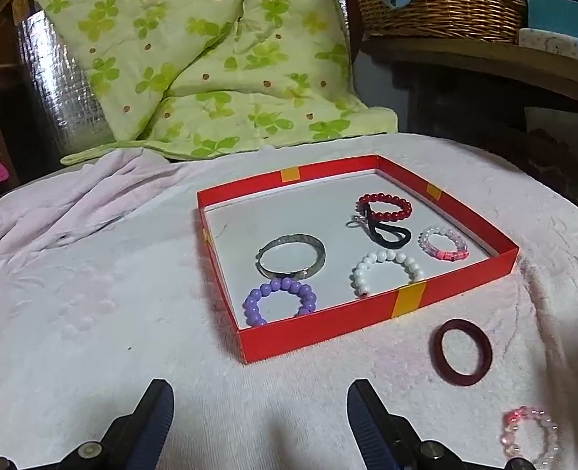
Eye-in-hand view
Compute the depth of the spot at pixel (151, 137) in camera coordinates. Tell me briefly.
84.9 centimeters or so.

Based on this photo, what's the distance between the spot at pixel (261, 441) and the spot at pixel (471, 212)? Answer in a sentence.
My estimate is 29.7 centimeters.

The spot at pixel (126, 402) — depth? Tell me briefly.
Approximately 18.7 centimeters.

What depth does the camera see the spot at pixel (261, 441) at? Tell me briefly.
Around 16.1 centimeters.

Which one is closer up, the spot at pixel (64, 231) or the spot at pixel (471, 212)? Answer in a sentence.
The spot at pixel (471, 212) is nearer.

Give me the range from the camera to the spot at pixel (411, 184). Answer in a sentence.
The camera is 41.0 centimeters from the spot at pixel (411, 184).

Is the camera more than 60 centimeters away from the spot at pixel (124, 320)?
no

Please estimate how far the spot at pixel (124, 320) lies from the spot at pixel (411, 184). Tell me briefly.
Just about 36.8 centimeters.

